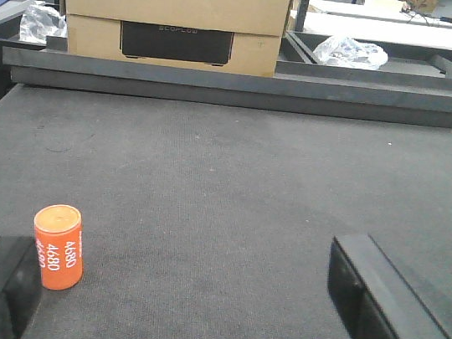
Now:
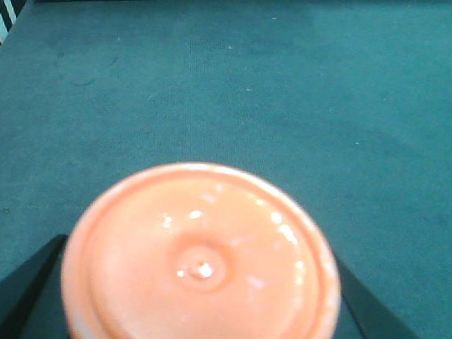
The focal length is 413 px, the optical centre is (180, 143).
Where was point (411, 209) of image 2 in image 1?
hidden
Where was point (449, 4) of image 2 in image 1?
[384, 127]
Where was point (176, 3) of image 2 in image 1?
[152, 101]
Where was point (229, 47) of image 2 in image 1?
[197, 137]
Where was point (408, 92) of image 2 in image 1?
[352, 186]
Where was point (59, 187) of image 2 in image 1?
[21, 231]
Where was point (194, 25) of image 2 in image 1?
[167, 118]
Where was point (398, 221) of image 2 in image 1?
hidden
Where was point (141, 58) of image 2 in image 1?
[116, 136]
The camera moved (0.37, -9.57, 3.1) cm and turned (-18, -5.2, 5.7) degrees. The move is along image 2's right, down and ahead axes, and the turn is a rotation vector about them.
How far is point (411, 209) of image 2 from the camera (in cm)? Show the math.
Same point in image 1: hidden, so can't triangulate
Depth by eye ≈ 47.3 cm
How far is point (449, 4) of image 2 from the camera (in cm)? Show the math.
Same point in image 1: (384, 127)
Lens distortion: small
Corrected for the turn = (384, 127) rotated by (18, 5.2, -5.7) degrees = (441, -39)
Shift in y = -39 - 4 = -43 px
Pixels from centre = -39 - 143 = -182 px
Depth = (focal length × move down - pixels from centre × move ahead) / shift = (413 × (-9.57) - (-182) × 3.1) / (-43) = (-3952.41 - (-564.2)) / (-43) = -3388.21 / (-43) = 78.8 cm
